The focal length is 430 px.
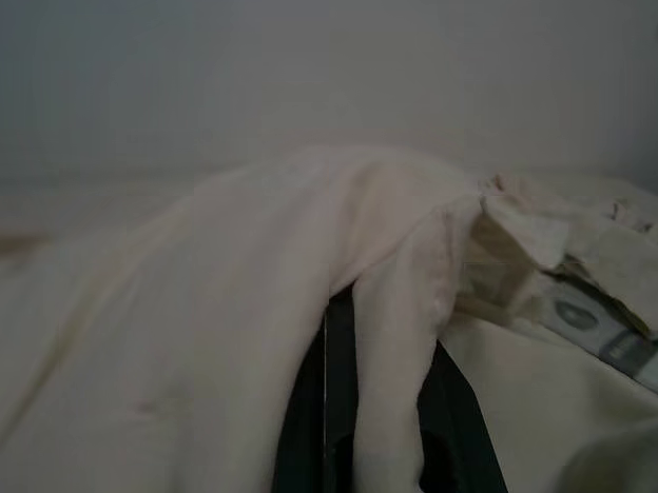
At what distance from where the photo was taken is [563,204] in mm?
581

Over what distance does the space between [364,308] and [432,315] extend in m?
0.012

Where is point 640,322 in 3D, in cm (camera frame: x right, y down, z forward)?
(33.5, 8.2, 46.0)

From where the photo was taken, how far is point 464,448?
0.200 ft

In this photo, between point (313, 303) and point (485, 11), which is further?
point (485, 11)

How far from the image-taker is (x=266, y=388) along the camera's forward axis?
0.241 feet

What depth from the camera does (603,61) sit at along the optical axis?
89.2 cm

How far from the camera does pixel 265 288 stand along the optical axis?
0.094m

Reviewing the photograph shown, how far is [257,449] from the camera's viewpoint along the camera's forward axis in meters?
0.070

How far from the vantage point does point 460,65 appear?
34.17 inches

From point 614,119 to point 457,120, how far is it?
36.5cm

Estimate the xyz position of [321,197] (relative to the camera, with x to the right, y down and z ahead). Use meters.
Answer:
(-0.002, -0.014, 0.119)

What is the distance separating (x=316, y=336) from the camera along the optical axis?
77mm

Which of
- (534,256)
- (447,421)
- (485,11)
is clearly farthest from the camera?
(485,11)

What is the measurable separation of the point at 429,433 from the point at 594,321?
504mm

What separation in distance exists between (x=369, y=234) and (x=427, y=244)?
22 millimetres

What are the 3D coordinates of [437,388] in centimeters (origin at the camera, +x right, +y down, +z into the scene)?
(1.7, 2.2, 6.8)

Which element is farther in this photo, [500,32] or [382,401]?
[500,32]

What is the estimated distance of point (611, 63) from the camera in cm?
89.5

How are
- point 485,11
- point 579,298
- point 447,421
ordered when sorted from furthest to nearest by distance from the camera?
1. point 485,11
2. point 579,298
3. point 447,421

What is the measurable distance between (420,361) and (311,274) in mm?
30

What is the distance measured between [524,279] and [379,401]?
69 millimetres

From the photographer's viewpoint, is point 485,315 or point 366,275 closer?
point 366,275
